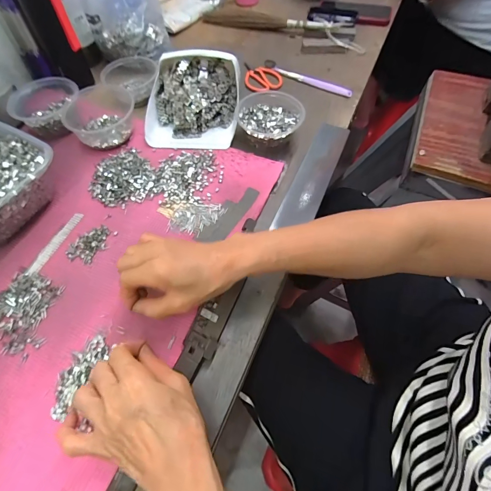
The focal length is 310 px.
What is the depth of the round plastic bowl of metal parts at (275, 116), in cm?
49.2
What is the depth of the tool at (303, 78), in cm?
58.8
